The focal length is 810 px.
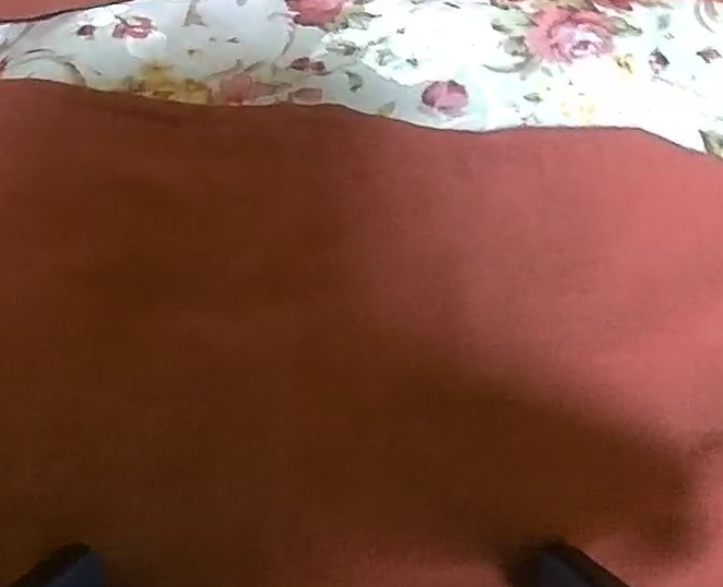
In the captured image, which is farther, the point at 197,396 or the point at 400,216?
the point at 400,216

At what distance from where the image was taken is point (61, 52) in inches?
8.45

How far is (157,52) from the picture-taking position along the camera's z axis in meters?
0.217

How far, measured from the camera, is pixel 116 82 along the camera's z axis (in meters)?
0.211

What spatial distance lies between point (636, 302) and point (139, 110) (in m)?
0.132

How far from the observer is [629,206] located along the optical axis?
7.60 inches

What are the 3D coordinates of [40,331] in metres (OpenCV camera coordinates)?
(-0.070, 0.007, 0.168)

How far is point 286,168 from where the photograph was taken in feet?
0.637

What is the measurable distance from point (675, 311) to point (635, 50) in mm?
90

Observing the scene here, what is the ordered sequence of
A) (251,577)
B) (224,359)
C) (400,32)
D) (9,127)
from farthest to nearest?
(400,32), (9,127), (224,359), (251,577)

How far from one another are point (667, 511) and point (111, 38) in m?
0.190

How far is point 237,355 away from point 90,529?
0.048 metres

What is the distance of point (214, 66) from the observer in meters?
0.215

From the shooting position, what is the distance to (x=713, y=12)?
0.240 m

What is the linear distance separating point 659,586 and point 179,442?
0.101 meters

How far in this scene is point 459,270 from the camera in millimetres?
181

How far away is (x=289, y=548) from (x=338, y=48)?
13.7 cm

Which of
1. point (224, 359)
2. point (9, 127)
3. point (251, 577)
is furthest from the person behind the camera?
point (9, 127)

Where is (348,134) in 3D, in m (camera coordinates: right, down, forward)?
(-0.003, -0.040, 0.201)

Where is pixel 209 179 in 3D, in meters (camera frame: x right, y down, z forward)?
(-0.036, -0.028, 0.191)

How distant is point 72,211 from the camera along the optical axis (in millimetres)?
184

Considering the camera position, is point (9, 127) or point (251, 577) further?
point (9, 127)

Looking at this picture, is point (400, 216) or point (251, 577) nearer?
point (251, 577)
